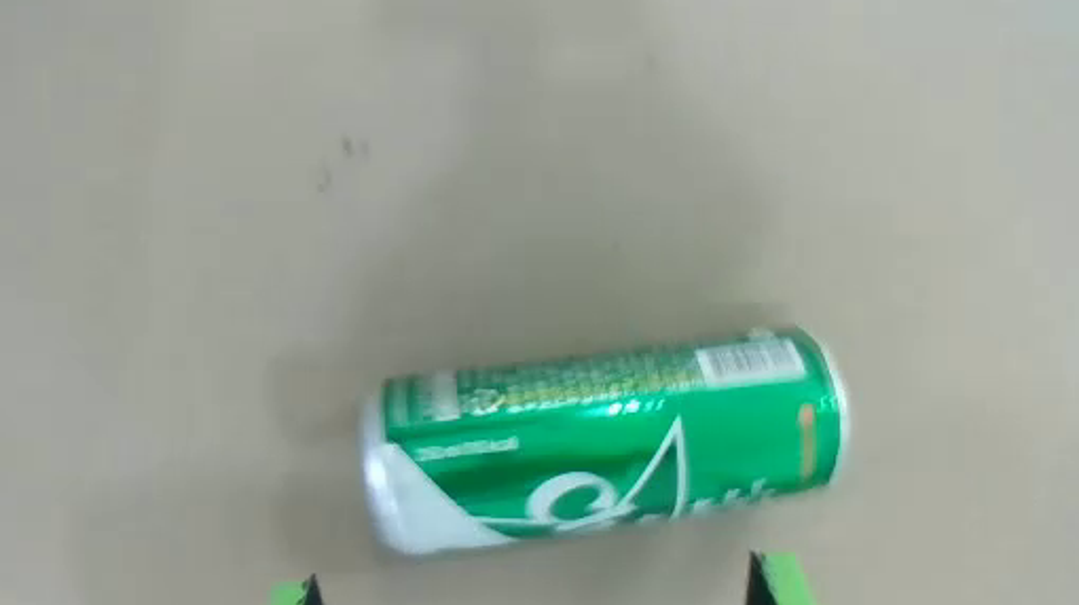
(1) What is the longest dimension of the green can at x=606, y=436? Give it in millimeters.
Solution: 134 millimeters end to end.
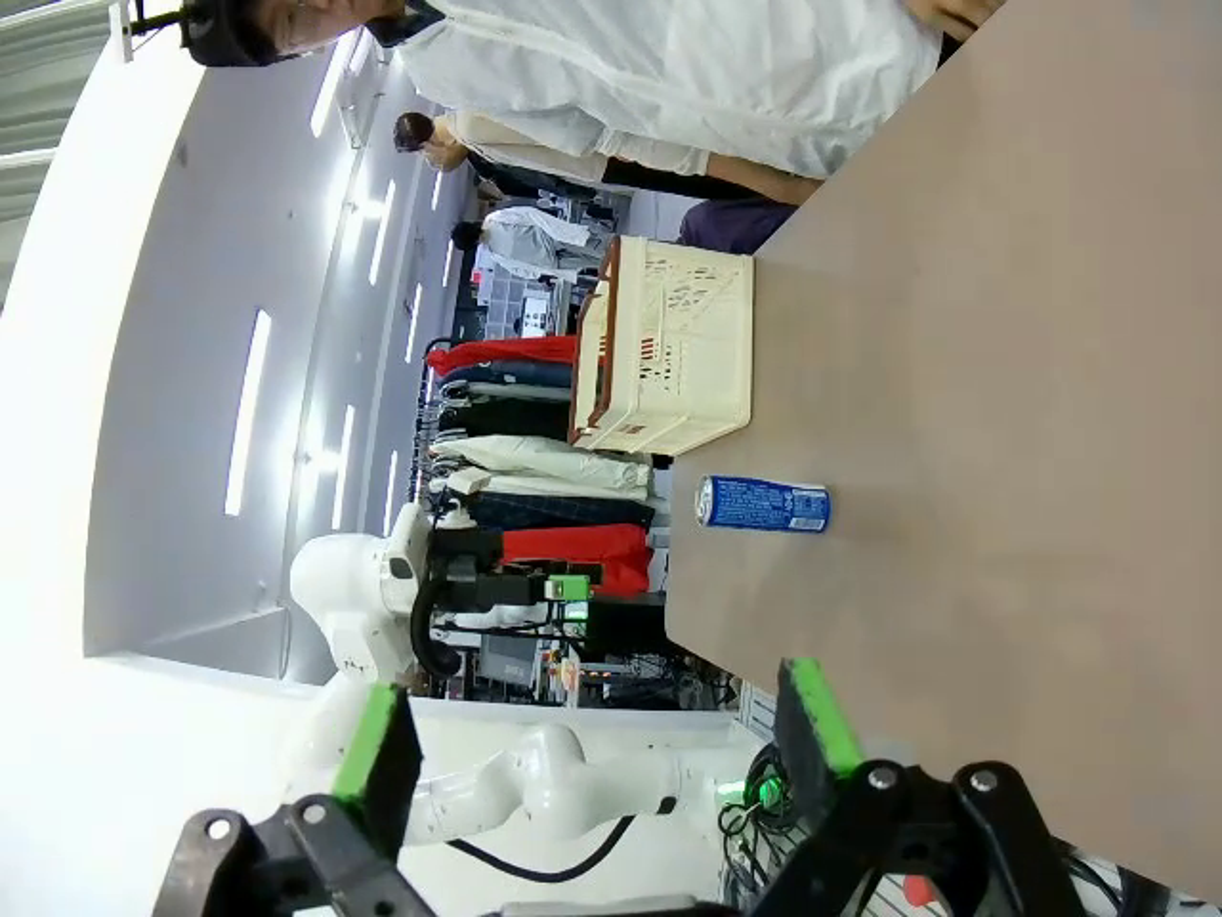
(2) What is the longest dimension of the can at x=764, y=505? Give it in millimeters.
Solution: 139 millimeters end to end.
